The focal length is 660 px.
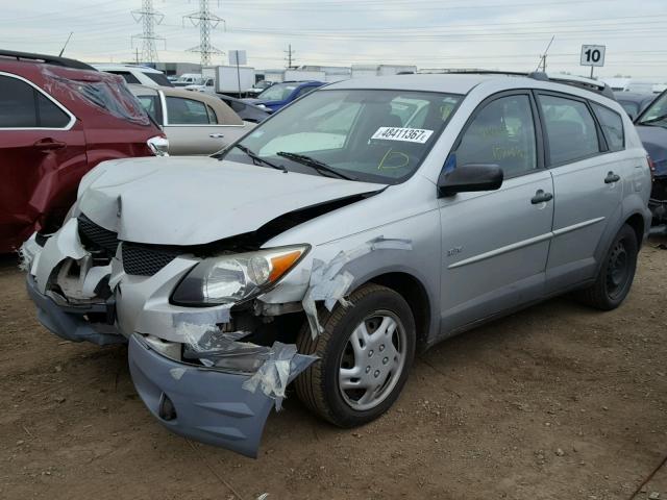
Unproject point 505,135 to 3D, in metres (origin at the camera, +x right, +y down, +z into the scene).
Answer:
(1.05, -0.70, 4.02)

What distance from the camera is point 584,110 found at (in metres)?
4.74

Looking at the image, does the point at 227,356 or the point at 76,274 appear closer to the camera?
the point at 227,356

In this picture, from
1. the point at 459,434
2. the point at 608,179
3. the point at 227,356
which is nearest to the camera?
the point at 227,356

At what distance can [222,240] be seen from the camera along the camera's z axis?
279cm

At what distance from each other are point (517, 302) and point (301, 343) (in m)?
1.78

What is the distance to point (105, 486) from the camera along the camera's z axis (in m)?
2.78

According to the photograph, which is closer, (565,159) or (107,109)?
(565,159)

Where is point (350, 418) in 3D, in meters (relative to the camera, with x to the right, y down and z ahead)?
(0.08, 0.81, 3.16)

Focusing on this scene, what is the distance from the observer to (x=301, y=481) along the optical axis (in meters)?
2.85

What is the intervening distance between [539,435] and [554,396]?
1.63 ft

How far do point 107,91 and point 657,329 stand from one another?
5022 millimetres

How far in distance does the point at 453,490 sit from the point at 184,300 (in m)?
1.41

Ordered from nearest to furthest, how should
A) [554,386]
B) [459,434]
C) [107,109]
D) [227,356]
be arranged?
[227,356]
[459,434]
[554,386]
[107,109]

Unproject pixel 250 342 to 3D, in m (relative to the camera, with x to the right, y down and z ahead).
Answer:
(-0.36, 0.40, 2.85)

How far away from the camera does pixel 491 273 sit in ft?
12.4

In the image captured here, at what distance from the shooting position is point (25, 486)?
2744mm

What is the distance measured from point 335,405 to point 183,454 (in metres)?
0.73

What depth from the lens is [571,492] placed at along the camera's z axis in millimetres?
2871

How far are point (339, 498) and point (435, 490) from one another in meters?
0.43

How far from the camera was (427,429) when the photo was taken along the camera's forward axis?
10.9ft

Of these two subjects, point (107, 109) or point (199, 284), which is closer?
point (199, 284)

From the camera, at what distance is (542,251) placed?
4141mm
